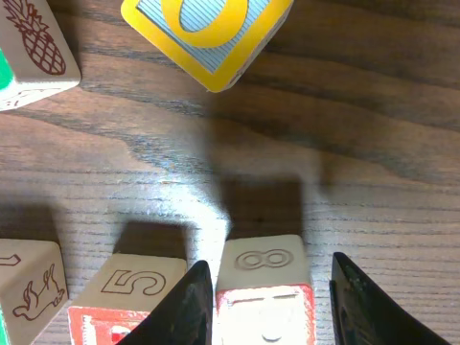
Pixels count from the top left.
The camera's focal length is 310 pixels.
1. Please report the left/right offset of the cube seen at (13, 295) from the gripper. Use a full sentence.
The lateral move that lines the hand up with the cube seen at (13, 295) is 3.1 inches left.
